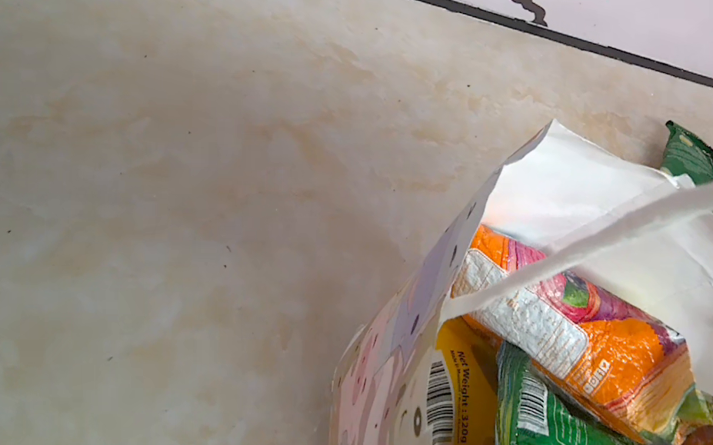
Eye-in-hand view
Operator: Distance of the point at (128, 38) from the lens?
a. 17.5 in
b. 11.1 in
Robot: a
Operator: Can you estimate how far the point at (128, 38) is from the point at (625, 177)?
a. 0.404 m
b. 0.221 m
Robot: a
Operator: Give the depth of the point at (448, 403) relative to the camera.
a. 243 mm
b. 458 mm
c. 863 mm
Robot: a
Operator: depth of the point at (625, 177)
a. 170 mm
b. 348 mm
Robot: a
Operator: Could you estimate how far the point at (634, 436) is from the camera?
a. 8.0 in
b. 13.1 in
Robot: a
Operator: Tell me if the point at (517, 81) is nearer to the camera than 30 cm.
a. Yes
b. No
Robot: b
